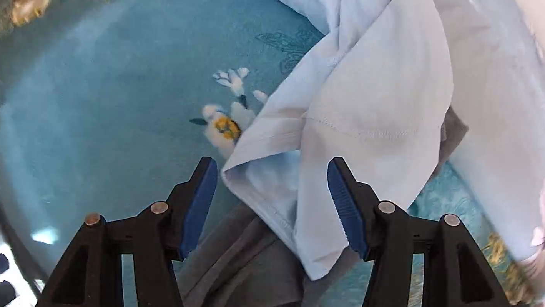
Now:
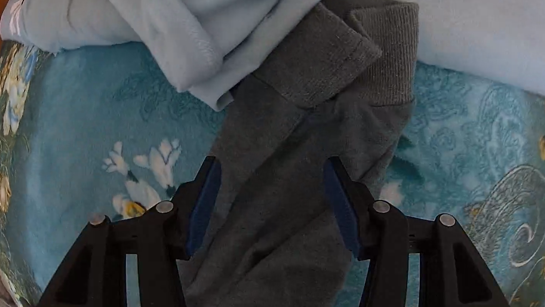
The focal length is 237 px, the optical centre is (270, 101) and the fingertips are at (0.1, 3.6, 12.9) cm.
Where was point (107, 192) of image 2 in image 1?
[204, 96]
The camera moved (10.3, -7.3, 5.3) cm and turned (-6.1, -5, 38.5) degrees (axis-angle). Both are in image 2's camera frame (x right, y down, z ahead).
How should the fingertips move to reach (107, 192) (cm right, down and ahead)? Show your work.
Match in image 1: (204, 96)
Lens distortion: too large to triangulate
Depth: about 16.1 cm
Right of the camera: about -14.4 cm
Down from the camera: about 8.0 cm
Offset = (right, down, depth) - fingertips = (-14.4, 8.0, 16.1) - (0.1, 3.6, 12.9) = (-14.5, 4.4, 3.2) cm
Would closing now pinch that exact spot? no
